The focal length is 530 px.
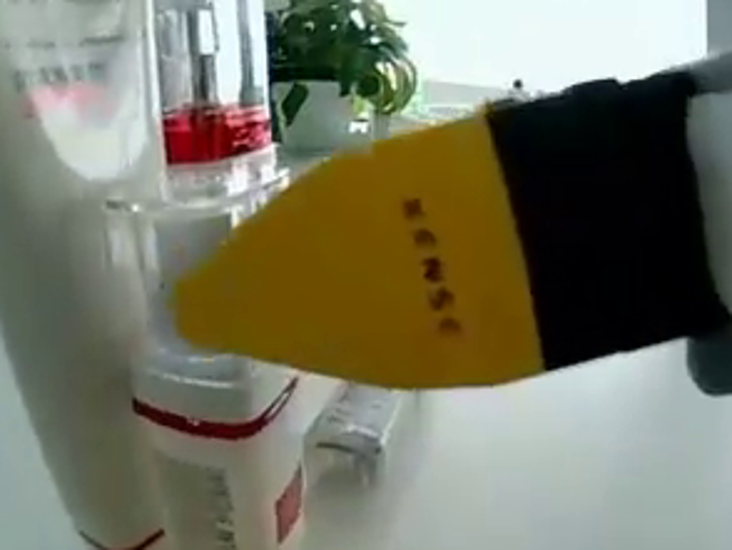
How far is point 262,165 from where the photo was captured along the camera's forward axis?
0.436 feet

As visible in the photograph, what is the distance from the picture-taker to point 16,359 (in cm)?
8.5

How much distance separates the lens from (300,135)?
88.5 cm

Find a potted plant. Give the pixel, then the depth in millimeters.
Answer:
[339,51], 811 millimeters

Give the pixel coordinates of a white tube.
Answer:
[53, 180]

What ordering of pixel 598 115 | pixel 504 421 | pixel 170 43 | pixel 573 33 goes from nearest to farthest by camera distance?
pixel 598 115
pixel 170 43
pixel 504 421
pixel 573 33

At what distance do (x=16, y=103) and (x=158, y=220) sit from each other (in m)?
0.03

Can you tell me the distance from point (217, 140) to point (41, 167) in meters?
0.05

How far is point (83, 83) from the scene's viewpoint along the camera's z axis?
0.08 metres

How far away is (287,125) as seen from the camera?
2.871 feet

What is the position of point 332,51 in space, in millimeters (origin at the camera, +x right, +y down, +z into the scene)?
(-41, -369, 811)

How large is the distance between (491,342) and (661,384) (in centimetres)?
26.1

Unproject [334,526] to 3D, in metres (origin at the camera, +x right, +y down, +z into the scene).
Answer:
(-0.008, 0.083, 0.161)

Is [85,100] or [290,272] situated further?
[85,100]

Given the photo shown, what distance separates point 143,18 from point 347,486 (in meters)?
0.16

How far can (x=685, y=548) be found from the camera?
0.15 metres

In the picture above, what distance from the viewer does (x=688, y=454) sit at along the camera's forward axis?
202mm

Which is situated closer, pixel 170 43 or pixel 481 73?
pixel 170 43

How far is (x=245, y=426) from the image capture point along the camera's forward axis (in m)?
0.08
